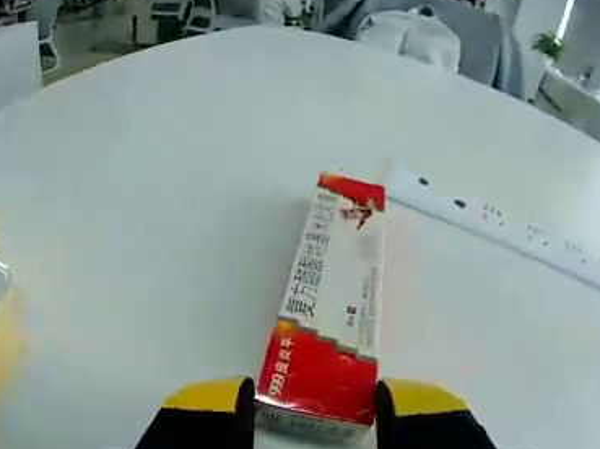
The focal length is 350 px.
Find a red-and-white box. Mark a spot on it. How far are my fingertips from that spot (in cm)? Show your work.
Where the fingertips would meet: pixel (343, 369), depth ≈ 12.8 cm
Red-and-white box: pixel (319, 373), depth ≈ 10.8 cm
Ahead = object depth - fingertip depth = 10.8 - 12.8 = -2.0 cm
Right of the fingertips ≈ -1.0 cm
Down from the fingertips ≈ -0.7 cm
Total distance = sqrt(ahead^2 + right^2 + down^2) = sqrt((-2.0)^2 + (-1.0)^2 + (-0.7)^2) = 2.3 cm
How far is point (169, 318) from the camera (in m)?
0.139
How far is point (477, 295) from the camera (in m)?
0.179
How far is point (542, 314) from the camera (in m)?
0.174
